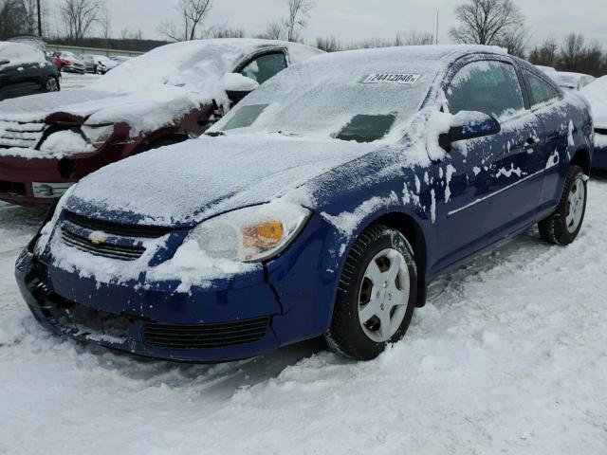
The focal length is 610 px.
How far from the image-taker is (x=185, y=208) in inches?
97.8

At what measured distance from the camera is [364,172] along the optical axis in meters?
2.78

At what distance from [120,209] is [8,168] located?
8.31ft

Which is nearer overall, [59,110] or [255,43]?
[59,110]

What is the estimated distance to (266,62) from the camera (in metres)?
6.09

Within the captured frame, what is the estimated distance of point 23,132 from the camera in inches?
188

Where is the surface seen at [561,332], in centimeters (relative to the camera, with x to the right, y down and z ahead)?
(132, 54, 313)

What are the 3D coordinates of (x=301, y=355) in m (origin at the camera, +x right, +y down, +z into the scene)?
(-0.01, 0.61, 2.92)

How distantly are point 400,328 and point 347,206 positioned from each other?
2.41 feet

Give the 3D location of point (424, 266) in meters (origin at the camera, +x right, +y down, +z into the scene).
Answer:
(0.61, 0.20, 3.08)

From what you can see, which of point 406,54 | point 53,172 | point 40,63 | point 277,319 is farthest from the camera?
point 40,63

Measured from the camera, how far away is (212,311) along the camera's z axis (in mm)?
2338

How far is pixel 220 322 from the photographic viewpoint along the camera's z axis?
2363mm

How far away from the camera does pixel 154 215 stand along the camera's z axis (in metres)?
2.47

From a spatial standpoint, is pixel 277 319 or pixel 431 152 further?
pixel 431 152

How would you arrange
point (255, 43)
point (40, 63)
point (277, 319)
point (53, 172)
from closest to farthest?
point (277, 319) → point (53, 172) → point (255, 43) → point (40, 63)

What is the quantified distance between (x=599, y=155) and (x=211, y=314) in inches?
256

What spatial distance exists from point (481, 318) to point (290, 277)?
1410 mm

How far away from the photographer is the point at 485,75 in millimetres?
3801

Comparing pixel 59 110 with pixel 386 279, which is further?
pixel 59 110

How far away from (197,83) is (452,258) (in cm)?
328

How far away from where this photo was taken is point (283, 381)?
2660mm

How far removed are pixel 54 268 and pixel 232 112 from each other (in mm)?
1807
